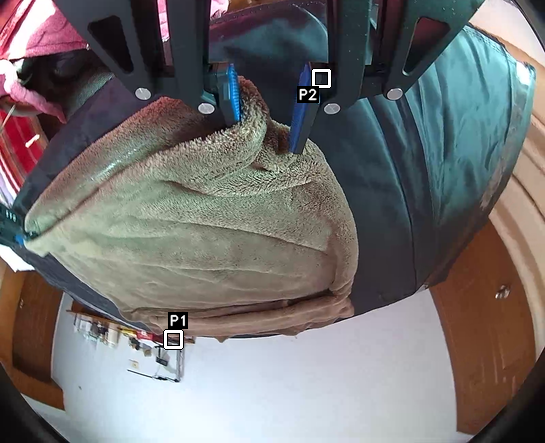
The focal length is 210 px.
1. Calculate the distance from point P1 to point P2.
195.2 centimetres
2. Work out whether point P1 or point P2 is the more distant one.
point P1
